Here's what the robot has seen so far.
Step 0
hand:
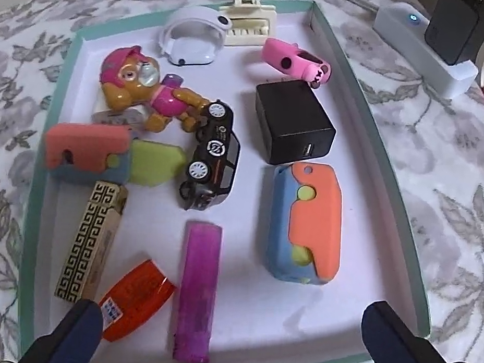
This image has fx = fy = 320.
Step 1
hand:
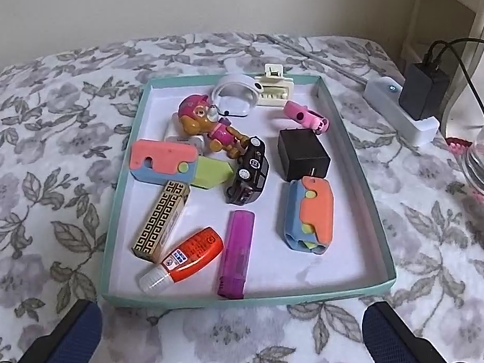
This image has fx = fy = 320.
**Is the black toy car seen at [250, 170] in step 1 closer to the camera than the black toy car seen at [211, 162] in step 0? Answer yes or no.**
No.

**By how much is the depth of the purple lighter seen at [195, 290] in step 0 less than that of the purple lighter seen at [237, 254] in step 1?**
8.7 centimeters.

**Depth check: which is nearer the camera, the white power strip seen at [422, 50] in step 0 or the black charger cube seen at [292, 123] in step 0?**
The black charger cube.

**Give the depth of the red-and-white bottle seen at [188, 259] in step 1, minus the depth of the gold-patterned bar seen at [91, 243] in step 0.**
6.7 centimeters.

